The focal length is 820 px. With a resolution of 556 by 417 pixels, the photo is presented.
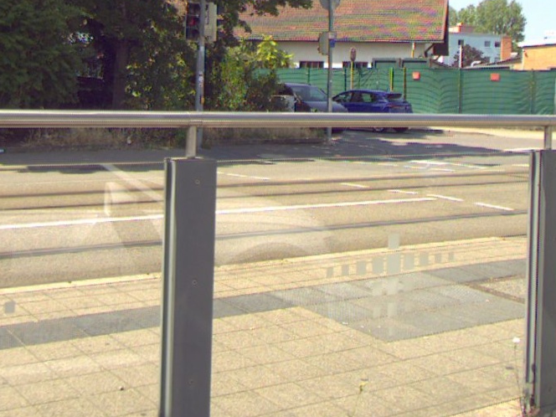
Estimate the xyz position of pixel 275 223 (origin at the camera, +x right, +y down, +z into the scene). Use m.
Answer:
(-0.04, 0.14, 7.97)

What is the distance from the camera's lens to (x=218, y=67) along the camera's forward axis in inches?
940

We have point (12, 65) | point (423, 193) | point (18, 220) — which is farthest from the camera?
point (12, 65)

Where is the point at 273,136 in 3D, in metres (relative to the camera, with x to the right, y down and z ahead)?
(-0.15, -1.72, 20.62)

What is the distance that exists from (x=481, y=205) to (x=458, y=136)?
1578 centimetres

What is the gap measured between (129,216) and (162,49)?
13397 millimetres

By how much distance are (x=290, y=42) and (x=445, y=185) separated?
40232mm

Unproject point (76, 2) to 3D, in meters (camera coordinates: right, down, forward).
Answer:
(-4.60, -4.50, 18.15)

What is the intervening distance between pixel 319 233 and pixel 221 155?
30.7ft

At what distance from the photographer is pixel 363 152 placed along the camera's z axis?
1834cm

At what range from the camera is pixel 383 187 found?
10.4 meters

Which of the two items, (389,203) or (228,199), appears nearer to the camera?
(228,199)

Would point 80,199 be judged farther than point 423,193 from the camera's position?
No

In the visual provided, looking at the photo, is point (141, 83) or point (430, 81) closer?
point (141, 83)

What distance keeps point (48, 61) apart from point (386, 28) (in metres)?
35.1

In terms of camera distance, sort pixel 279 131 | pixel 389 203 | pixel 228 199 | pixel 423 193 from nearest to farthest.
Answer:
pixel 228 199
pixel 389 203
pixel 423 193
pixel 279 131

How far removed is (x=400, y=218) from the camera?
27.6ft

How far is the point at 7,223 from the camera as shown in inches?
270

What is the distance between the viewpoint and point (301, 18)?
51216 mm

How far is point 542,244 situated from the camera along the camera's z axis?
6202 millimetres

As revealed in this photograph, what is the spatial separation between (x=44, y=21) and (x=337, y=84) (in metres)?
21.4

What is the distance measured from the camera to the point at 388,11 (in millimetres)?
51259

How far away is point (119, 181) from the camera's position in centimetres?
1036
